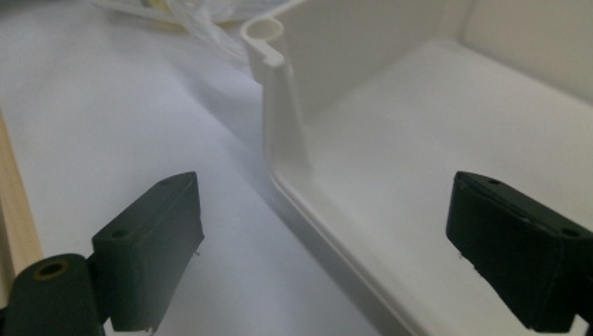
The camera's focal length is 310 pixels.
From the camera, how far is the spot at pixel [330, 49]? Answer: 7.3 inches.
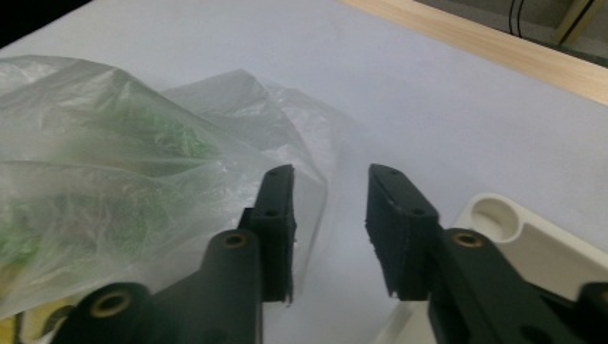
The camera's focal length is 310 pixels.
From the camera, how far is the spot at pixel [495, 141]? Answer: 8.7 inches.
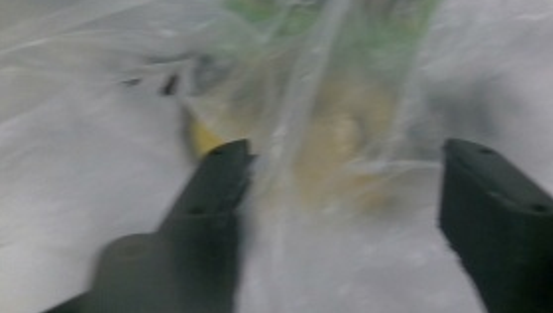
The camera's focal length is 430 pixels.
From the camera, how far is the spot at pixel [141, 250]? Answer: 2.9 inches.
